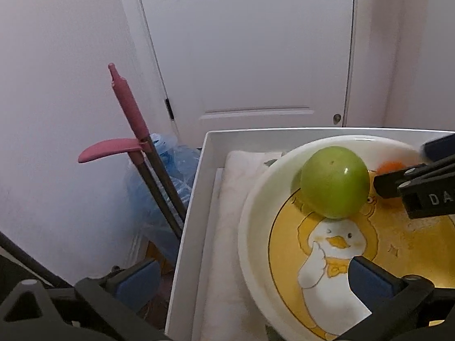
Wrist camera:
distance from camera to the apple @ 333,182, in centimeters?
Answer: Around 21.1cm
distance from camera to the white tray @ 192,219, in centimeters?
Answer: Around 21.6cm
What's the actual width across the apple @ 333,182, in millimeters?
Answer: Around 57mm
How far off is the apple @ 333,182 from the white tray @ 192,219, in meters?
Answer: Around 0.104m
